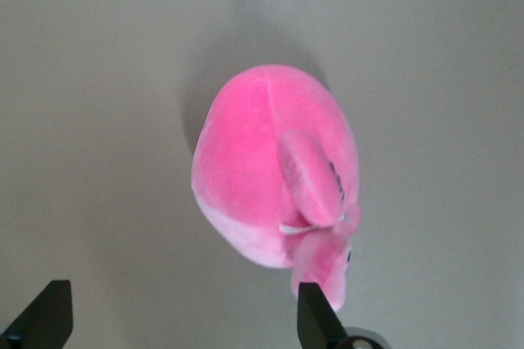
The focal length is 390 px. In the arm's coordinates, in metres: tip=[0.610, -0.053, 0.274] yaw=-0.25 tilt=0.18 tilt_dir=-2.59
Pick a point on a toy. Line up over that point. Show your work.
Toy: pixel (276, 162)
Where the gripper would land: (218, 205)
Offset right in the picture ≈ 0.042 m
Offset up in the picture ≈ 0.039 m
Picture right, in the arm's axes = (cos(yaw), sin(yaw)) = (cos(-0.25), sin(-0.25)) = (0.969, -0.247)
Picture up, in the arm's axes = (-sin(yaw), cos(yaw)) = (0.247, 0.969)
Move = offset right * picture right + offset up * picture up = 0.042 * (0.969, -0.247) + 0.039 * (0.247, 0.969) = (0.050, 0.027) m
Target = tip + move = (0.610, -0.053) + (0.050, 0.027) = (0.660, -0.026) m
Distance to move = sqrt(0.050^2 + 0.027^2) = 0.057 m
Lined up before the move (within 0.02 m)? 0.057 >= 0.02, so no
